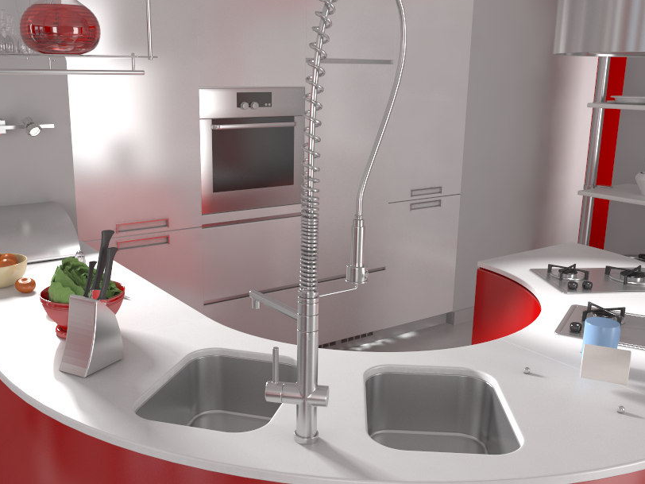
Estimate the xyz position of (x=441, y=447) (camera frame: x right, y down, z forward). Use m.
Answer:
(0.29, 0.51, 1.75)

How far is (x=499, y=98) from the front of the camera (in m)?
4.47

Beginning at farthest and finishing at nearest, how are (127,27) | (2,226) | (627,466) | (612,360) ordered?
(127,27), (2,226), (612,360), (627,466)

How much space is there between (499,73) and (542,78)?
1.40ft

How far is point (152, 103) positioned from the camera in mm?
3099

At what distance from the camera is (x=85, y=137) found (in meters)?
2.95

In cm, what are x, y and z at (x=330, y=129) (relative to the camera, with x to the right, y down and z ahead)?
(4, -59, 372)

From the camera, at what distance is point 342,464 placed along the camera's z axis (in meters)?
1.32

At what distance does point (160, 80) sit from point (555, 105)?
113 inches

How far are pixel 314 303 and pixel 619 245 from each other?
12.9 feet

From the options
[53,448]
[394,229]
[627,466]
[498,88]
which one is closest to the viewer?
[627,466]

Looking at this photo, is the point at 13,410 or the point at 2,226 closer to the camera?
the point at 13,410

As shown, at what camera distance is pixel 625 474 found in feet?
4.44

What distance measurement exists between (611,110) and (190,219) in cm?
320

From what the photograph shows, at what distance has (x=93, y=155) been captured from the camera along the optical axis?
2.98 m

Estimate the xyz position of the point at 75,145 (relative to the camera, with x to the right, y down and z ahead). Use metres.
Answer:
(-1.04, -0.41, 2.93)

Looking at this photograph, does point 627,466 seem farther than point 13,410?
No

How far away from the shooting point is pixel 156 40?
3052mm

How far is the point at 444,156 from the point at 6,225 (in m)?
2.58

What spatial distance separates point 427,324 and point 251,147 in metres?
1.81

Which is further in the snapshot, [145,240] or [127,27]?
[145,240]

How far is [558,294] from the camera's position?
7.82 ft

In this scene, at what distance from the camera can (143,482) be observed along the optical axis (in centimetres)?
138
